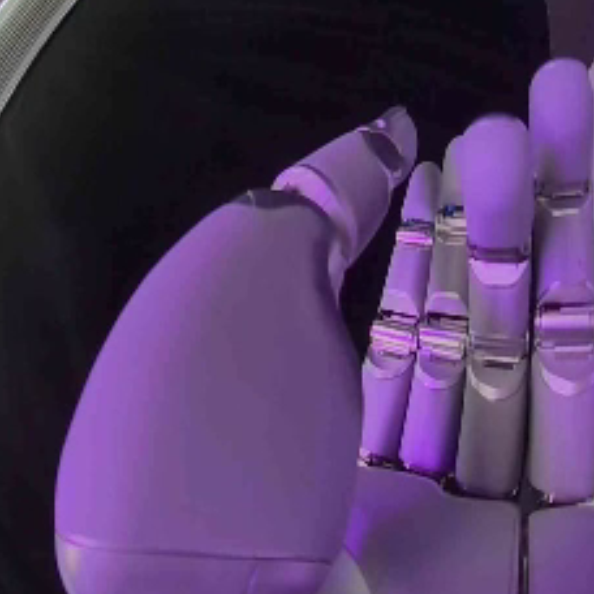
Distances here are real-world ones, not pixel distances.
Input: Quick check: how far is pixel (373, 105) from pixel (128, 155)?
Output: 51.9 cm
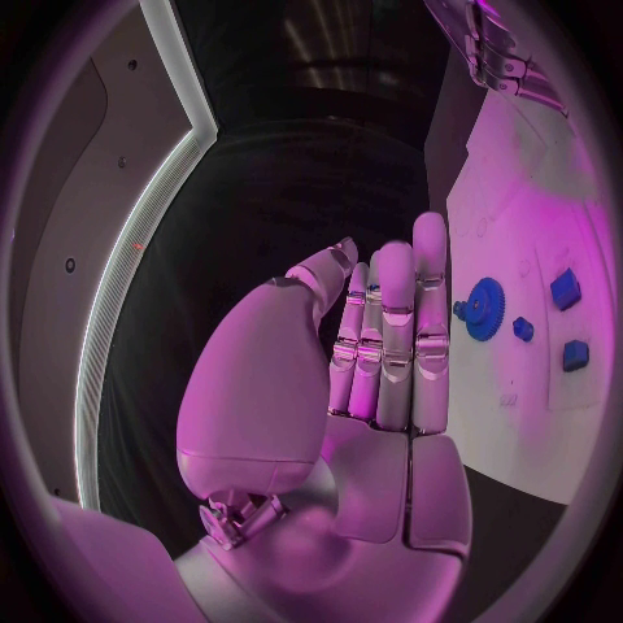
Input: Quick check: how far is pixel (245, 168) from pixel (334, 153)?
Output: 48.5 cm
